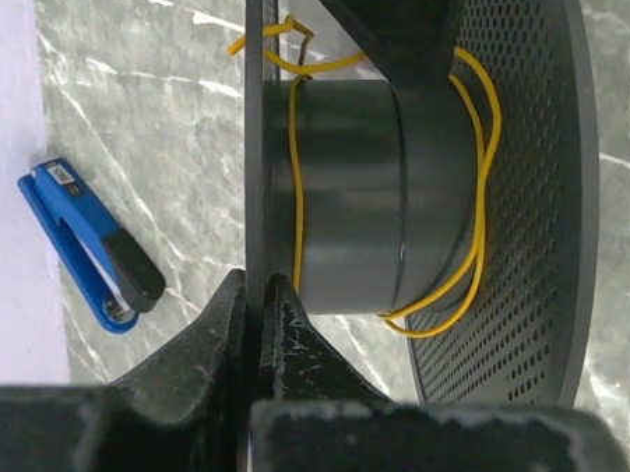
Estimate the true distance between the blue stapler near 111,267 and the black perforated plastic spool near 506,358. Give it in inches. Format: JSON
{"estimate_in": 14.7}

